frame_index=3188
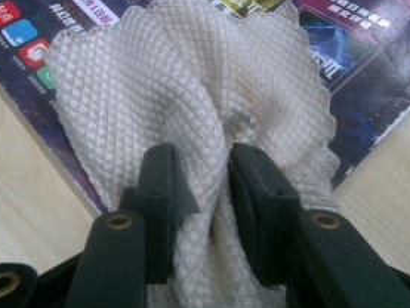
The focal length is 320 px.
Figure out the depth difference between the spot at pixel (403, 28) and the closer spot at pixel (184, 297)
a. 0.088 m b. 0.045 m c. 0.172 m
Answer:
a
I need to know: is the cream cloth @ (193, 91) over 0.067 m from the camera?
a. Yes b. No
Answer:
a
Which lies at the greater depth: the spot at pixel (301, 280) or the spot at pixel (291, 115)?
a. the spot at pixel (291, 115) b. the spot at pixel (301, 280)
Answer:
a
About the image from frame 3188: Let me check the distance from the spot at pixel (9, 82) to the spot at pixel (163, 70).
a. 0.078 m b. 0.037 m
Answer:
a
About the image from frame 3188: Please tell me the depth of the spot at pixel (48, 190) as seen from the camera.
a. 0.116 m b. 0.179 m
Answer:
a
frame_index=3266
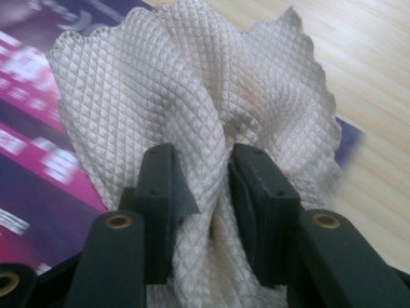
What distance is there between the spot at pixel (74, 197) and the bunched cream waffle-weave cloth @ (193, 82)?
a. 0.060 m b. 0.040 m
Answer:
a
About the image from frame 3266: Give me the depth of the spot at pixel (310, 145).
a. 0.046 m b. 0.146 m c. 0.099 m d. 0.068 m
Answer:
c
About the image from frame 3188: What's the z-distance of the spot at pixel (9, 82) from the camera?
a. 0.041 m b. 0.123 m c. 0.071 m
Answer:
b
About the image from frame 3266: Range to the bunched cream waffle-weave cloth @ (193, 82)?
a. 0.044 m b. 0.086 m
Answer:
b
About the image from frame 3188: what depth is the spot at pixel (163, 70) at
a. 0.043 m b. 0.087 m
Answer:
b
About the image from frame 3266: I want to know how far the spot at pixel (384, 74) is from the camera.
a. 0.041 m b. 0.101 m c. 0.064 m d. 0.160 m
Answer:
d
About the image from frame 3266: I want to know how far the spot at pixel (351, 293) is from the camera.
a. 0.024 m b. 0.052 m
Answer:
b
